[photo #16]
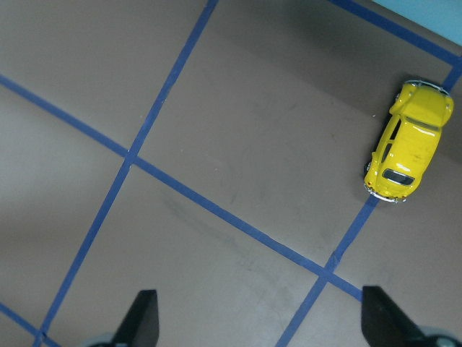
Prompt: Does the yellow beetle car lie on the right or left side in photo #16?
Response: right

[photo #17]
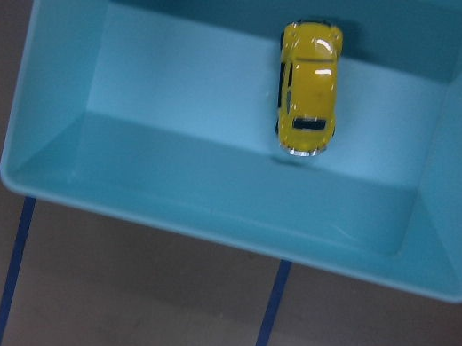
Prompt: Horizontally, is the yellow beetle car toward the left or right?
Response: right

